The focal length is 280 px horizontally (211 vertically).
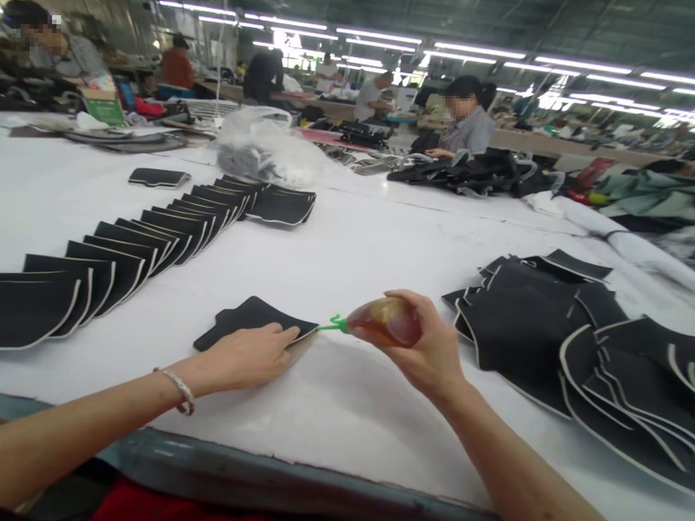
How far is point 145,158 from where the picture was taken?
857 mm

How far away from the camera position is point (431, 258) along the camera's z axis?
653 millimetres

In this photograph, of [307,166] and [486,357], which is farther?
[307,166]

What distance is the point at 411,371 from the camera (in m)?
0.260

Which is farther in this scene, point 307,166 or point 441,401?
point 307,166

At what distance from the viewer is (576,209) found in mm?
1144

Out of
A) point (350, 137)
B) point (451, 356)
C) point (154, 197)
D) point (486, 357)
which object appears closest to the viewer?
point (451, 356)

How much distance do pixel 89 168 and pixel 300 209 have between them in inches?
24.66

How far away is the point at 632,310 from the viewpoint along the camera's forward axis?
642 mm

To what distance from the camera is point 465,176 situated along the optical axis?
46.70 inches

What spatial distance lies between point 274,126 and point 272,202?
31.1cm

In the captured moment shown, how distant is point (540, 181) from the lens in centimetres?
133.3

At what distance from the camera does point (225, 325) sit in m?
0.337

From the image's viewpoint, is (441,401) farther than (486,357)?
No

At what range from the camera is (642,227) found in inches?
50.75

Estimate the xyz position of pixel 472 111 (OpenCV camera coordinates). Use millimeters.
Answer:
(699, -1133, 1787)

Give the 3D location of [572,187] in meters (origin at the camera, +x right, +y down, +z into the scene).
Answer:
(1.027, -0.440, 1.463)

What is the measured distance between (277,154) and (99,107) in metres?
0.963

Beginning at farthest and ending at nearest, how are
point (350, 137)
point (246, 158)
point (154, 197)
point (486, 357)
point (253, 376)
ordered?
point (350, 137)
point (246, 158)
point (154, 197)
point (486, 357)
point (253, 376)

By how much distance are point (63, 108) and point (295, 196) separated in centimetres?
147.8

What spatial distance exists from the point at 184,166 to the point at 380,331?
955mm

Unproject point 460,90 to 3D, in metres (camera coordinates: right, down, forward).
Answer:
(0.620, -1.263, 1.749)

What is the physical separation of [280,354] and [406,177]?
105.5 cm
